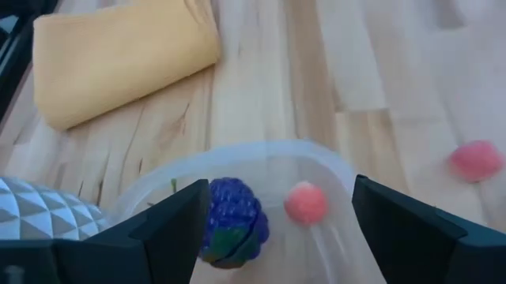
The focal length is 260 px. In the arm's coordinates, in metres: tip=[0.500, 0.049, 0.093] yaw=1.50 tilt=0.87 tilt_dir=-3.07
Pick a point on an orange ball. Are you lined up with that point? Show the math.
Orange ball: pixel (306, 204)
Spot straight below the gripper: (289, 230)
Error right in the image ≈ 0.012 m
Error up in the image ≈ 0.011 m
Image right, in the arm's axes = (cos(yaw), sin(yaw)) = (cos(1.50), sin(1.50)) = (0.071, 0.997)
Image up, in the arm's axes = (-sin(yaw), cos(yaw)) = (-0.997, 0.071)
Move = error right × image right + error up × image up = 0.012 × (0.071, 0.997) + 0.011 × (-0.997, 0.071) = (-0.010, 0.013) m
New position = tip + move = (0.500, 0.049) + (-0.010, 0.013) = (0.490, 0.062) m
Distance to move = √((-0.010)² + 0.013²) = 0.016 m
Lined up (within 0.02 m)? 0.016 < 0.02, so yes
